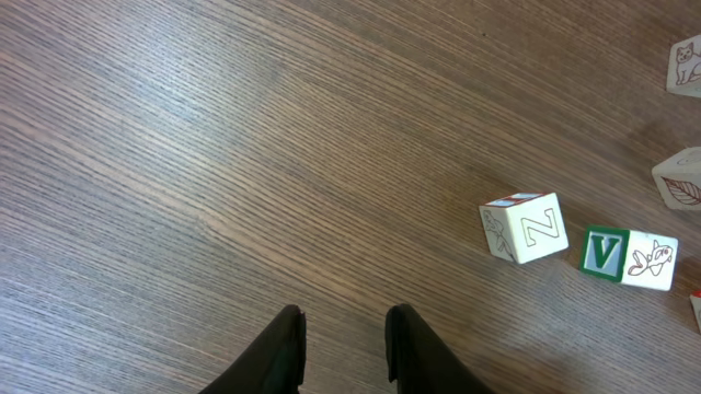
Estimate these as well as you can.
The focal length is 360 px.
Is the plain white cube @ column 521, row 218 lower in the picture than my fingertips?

no

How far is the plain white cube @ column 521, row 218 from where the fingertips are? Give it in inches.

4.9

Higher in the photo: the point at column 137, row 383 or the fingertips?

the fingertips

